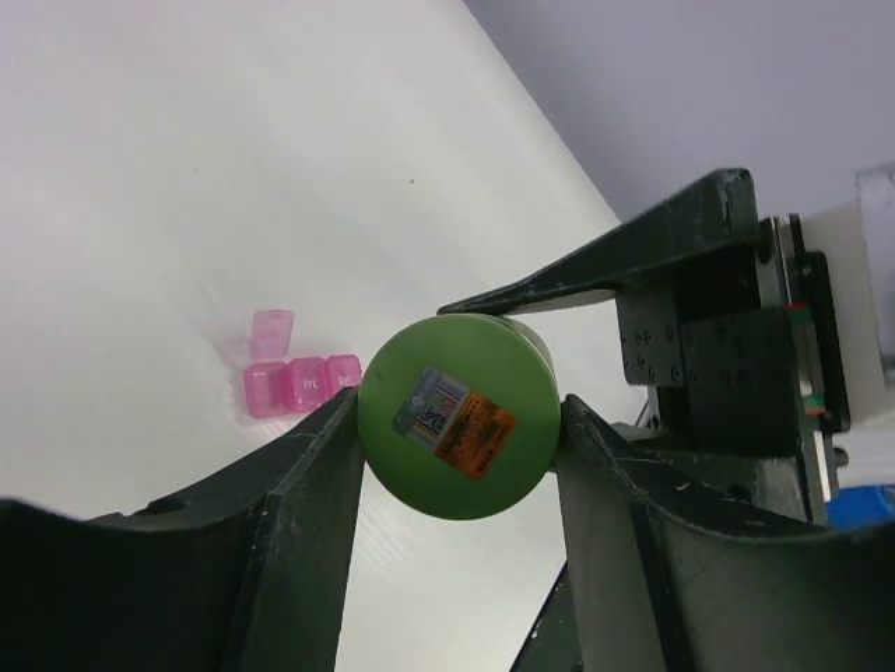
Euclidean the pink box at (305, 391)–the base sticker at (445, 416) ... 0.29 meters.
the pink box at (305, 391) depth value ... 0.40 meters.
